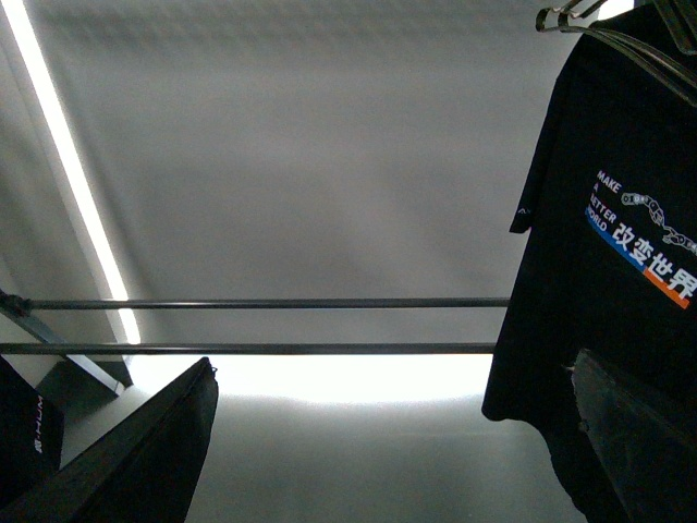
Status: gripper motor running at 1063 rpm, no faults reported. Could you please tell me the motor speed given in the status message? The motor speed is 1063 rpm.
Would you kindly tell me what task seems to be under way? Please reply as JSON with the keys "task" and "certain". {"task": "handling clothes on a hanging rack", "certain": false}
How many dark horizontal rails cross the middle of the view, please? Two rails
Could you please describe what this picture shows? A black T-shirt with printed lettering hangs at the right, with two dark horizontal rails, a pale backdrop with bright strips of light, and dark gripper-like fingers at the lower edges.
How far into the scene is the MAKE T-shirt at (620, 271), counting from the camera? Around 59.9 cm.
